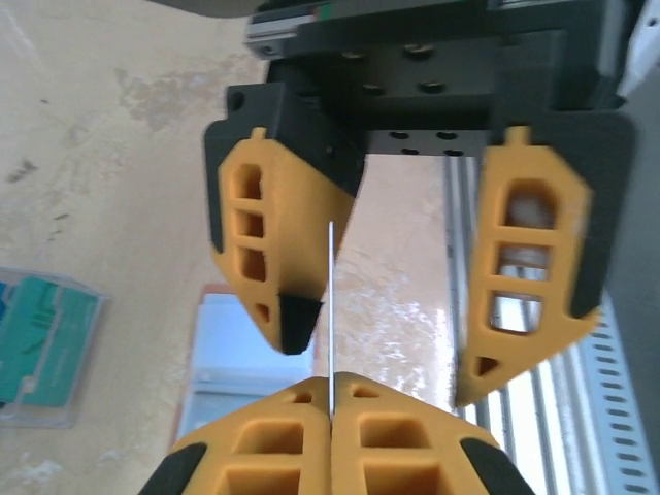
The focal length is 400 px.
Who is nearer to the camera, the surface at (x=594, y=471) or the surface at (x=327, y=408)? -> The surface at (x=327, y=408).
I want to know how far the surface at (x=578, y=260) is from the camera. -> 79 mm.
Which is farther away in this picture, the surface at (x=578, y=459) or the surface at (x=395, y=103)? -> The surface at (x=578, y=459).
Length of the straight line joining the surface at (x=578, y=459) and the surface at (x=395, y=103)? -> 342 mm.
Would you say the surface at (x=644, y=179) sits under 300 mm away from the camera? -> No.
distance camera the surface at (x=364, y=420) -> 70 mm.
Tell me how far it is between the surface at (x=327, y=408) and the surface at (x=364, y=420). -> 7 mm.
